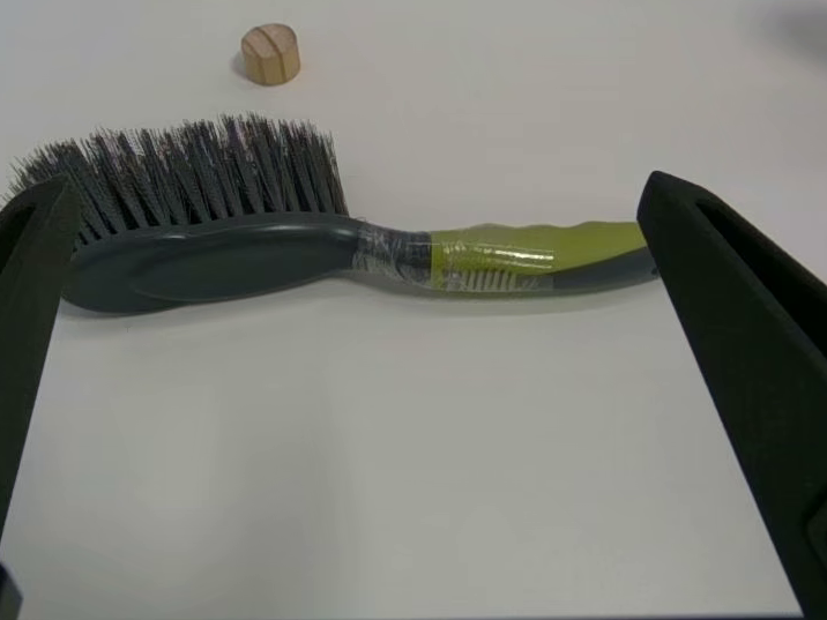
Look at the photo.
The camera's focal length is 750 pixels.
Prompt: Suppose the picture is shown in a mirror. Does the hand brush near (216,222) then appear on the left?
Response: no

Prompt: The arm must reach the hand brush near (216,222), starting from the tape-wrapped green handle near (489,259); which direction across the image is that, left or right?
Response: left

